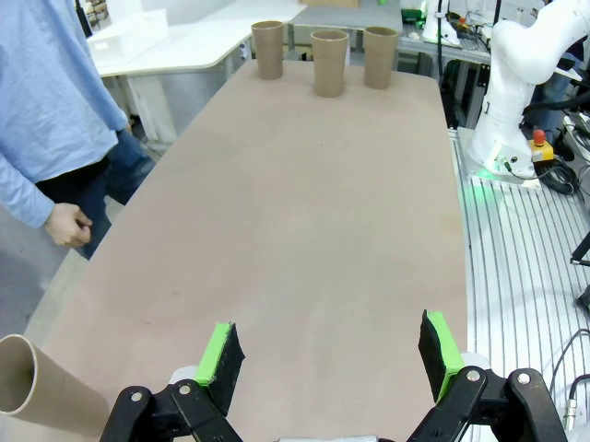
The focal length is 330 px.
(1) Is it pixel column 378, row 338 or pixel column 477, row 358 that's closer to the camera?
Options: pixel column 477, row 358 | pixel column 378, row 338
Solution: pixel column 477, row 358
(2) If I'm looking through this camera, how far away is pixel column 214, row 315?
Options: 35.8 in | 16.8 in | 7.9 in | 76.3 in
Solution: 16.8 in
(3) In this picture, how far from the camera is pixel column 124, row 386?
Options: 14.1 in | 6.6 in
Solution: 14.1 in
